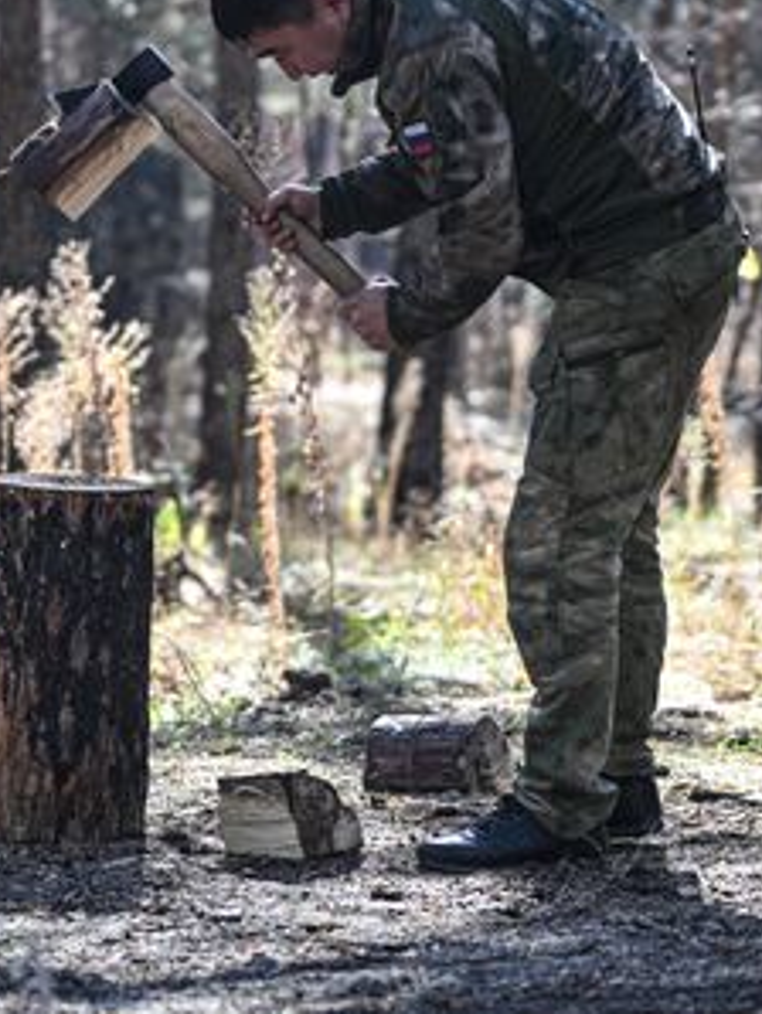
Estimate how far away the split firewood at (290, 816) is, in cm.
573.0
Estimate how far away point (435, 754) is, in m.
6.55
